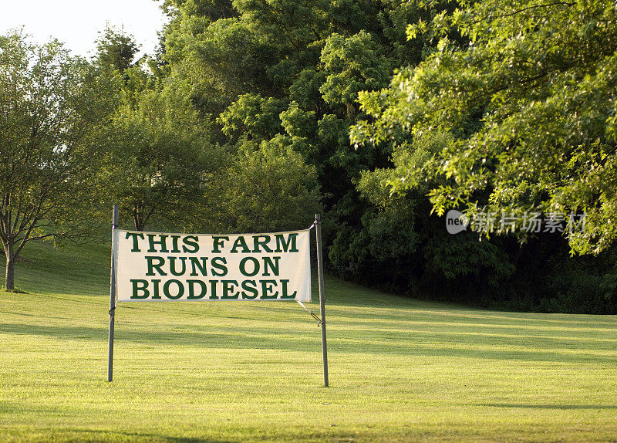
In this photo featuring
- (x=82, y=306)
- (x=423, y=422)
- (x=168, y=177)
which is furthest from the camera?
(x=168, y=177)

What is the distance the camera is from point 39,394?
18.1m

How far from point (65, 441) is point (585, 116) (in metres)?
6.37

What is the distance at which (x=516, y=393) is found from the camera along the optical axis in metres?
20.5

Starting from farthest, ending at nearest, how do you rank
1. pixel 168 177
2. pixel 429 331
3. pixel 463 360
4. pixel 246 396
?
pixel 168 177 > pixel 429 331 > pixel 463 360 > pixel 246 396

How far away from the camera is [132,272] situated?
1952cm

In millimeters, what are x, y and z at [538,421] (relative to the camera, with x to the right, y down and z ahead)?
(2618, 2267, 15734)

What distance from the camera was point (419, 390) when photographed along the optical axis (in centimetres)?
2058

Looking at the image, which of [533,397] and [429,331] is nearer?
[533,397]

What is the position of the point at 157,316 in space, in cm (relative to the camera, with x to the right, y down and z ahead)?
(-604, 381, 5541)

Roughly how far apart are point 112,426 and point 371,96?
7.36 metres

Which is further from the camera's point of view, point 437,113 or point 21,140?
point 21,140

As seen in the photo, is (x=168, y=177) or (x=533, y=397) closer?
(x=533, y=397)

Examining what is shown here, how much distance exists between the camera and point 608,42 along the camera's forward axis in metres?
16.8

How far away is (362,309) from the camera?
70.8 m

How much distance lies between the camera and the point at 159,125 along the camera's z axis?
76.4 m

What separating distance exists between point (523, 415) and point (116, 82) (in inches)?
2080

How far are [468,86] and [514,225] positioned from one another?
2.78 m

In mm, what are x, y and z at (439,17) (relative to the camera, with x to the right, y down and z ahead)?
(1810, -2824, 19156)

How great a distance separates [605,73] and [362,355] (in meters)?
16.9

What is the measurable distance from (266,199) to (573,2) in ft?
206

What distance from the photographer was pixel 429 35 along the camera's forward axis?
20.1 meters

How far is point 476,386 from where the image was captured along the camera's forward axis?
21.6 m
